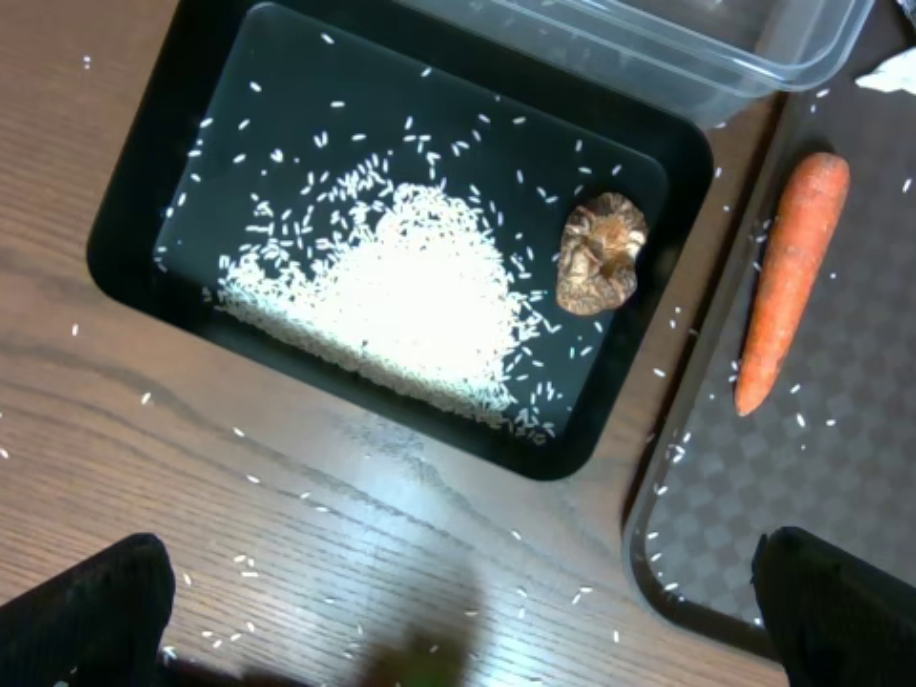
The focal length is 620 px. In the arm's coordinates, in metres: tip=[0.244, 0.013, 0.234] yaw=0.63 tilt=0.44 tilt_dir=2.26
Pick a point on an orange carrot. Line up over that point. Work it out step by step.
Orange carrot: pixel (817, 187)
Going straight down, the gripper lands at: (474, 398)
Error right in the image: about 0.166 m
Error up in the image: about 0.109 m
Image right, in the arm's axes = (cos(yaw), sin(yaw)) = (cos(0.63), sin(0.63)) = (0.808, 0.589)
Image up, in the arm's axes = (-sin(yaw), cos(yaw)) = (-0.589, 0.808)
Move = error right * image right + error up * image up = 0.166 * (0.808, 0.589) + 0.109 * (-0.589, 0.808) = (0.070, 0.186) m
Goal = tip + move = (0.244, 0.013) + (0.070, 0.186) = (0.314, 0.199) m
Length of the move = sqrt(0.070^2 + 0.186^2) = 0.199 m
Already lined up (within 0.02 m)? 0.199 >= 0.02, so no
